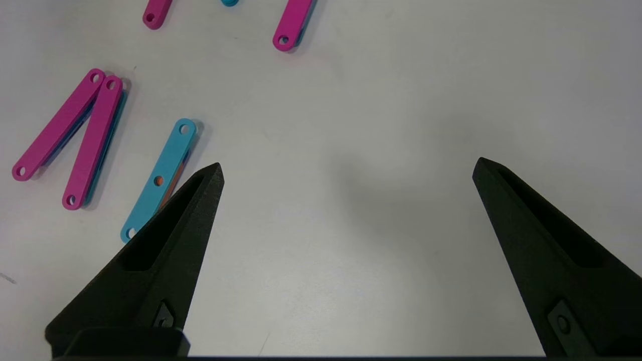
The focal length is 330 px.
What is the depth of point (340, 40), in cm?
28.7
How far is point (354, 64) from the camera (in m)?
0.28
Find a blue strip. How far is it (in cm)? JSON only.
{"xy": [174, 152], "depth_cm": 28.2}
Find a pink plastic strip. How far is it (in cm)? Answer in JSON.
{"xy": [103, 111], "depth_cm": 29.9}
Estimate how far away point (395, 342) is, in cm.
24.4
